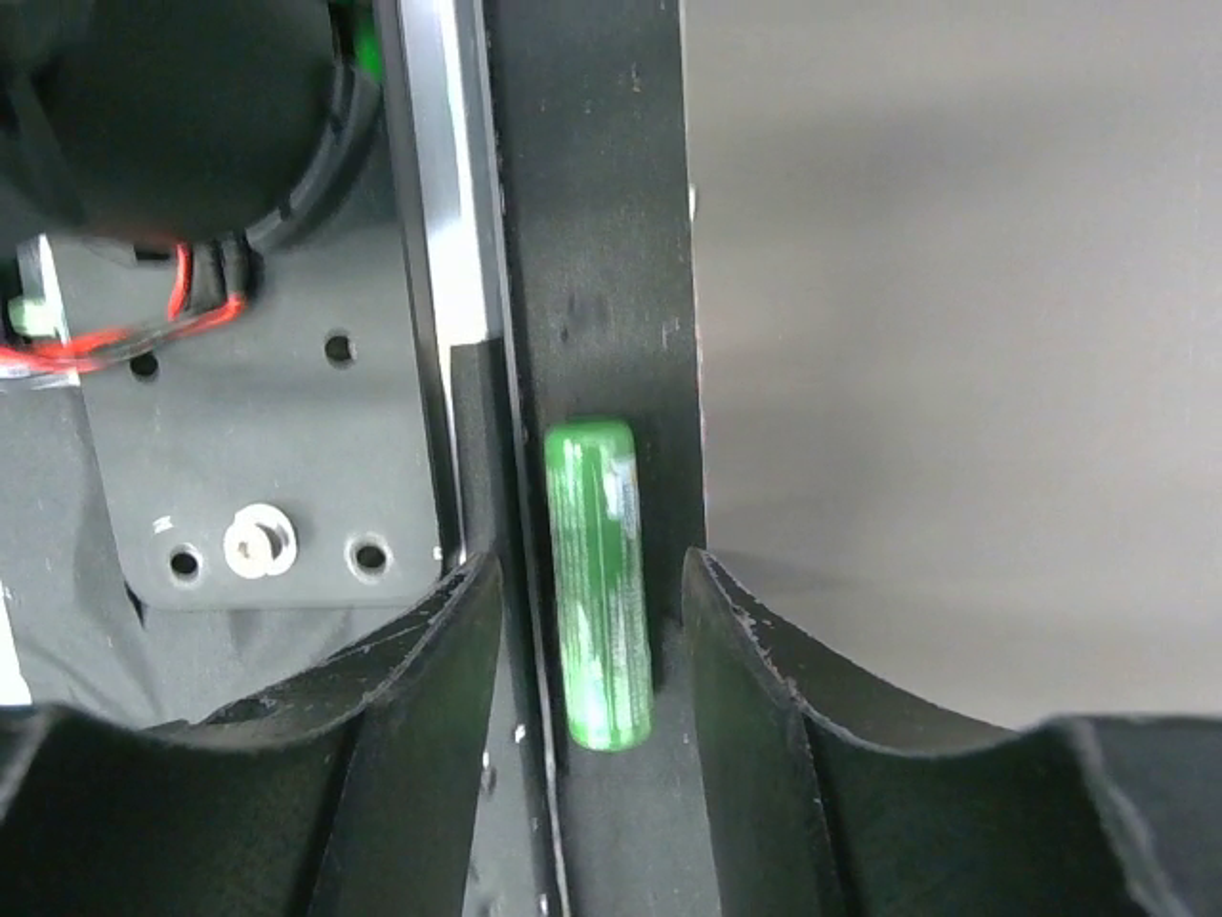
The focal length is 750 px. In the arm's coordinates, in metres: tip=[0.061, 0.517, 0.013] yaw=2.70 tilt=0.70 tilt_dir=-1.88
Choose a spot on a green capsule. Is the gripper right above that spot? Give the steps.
Green capsule: pixel (587, 453)
Going straight down, the gripper lands at: (593, 563)
Error right in the picture ≈ -0.001 m
Error up in the picture ≈ 0.022 m
Picture right, in the arm's axes = (cos(yaw), sin(yaw)) = (cos(2.70), sin(2.70)) = (-0.904, 0.427)
Picture up, in the arm's axes = (-sin(yaw), cos(yaw)) = (-0.427, -0.904)
Move = error right * picture right + error up * picture up = -0.001 * (-0.904, 0.427) + 0.022 * (-0.427, -0.904) = (-0.008, -0.020) m
Goal = tip + move = (0.061, 0.517) + (-0.008, -0.020) = (0.053, 0.497) m
Distance to move = sqrt((-0.008)^2 + (-0.020)^2) = 0.022 m
Lined up (within 0.02 m)? 0.022 >= 0.02, so no
